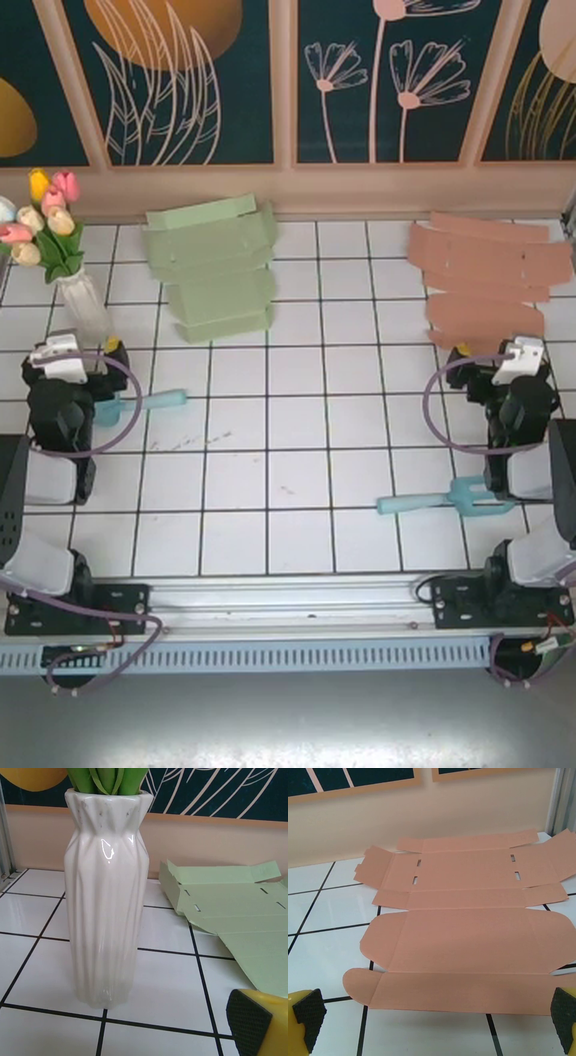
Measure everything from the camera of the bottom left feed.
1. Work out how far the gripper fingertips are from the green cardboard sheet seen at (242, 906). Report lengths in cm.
About 36.6 cm from the green cardboard sheet seen at (242, 906).
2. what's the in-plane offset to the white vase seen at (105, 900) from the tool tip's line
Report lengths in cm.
You'd go 0.4 cm to the left and 1.1 cm up.
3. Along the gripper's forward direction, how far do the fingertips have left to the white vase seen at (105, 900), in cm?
About 7.3 cm.
